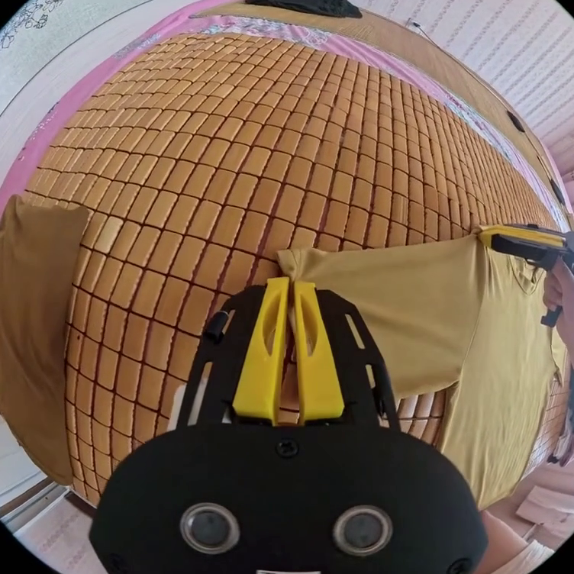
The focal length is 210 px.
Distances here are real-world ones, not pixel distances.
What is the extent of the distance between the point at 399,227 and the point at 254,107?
0.23m

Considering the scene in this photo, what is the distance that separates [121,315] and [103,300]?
2.6cm

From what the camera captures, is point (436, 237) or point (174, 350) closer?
point (174, 350)

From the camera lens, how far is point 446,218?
21.8cm

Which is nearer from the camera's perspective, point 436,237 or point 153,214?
point 153,214

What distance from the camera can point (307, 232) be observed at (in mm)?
188

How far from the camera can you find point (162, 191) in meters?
0.18

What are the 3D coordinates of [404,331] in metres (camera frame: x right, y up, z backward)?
(0.112, -0.043, -0.185)

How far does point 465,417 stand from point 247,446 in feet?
0.96

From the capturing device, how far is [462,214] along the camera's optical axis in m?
0.22

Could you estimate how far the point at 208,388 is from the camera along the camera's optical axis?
0.07 metres

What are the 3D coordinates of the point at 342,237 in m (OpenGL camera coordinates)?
(0.051, 0.046, -0.192)

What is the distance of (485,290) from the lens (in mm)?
202

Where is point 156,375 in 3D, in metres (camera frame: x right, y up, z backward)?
(-0.109, -0.074, -0.152)

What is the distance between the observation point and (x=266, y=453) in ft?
0.15

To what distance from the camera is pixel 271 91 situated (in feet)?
0.71

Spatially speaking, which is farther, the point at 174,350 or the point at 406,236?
the point at 406,236

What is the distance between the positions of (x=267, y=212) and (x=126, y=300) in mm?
148

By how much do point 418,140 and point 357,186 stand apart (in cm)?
16.9

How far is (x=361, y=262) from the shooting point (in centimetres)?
18.8

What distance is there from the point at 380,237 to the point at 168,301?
20.4 centimetres
